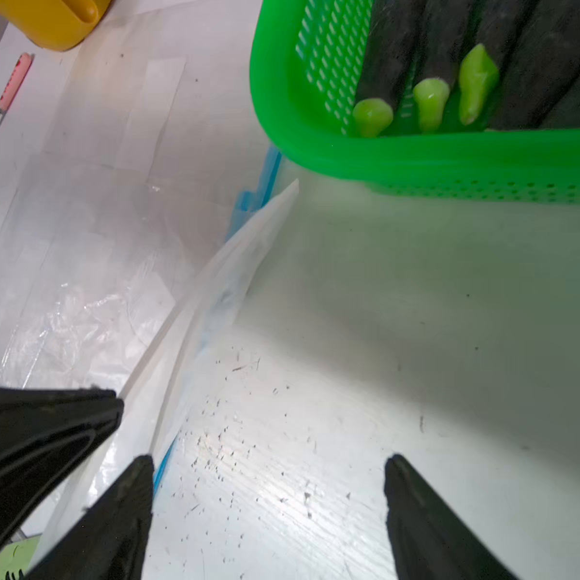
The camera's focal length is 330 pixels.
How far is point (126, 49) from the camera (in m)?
0.376
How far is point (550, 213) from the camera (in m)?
0.182
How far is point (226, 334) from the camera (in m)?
0.247
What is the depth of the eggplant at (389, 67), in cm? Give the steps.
Actual size ~ 3.0 cm
Edge pixels: (363, 62), (408, 71)
Apparent size = sqrt((408 - 363)**2 + (71 - 62)**2) = 46 px
Distance from the camera = focal length * actual size / apparent size = 330 * 3.0 / 46 = 21.5 cm
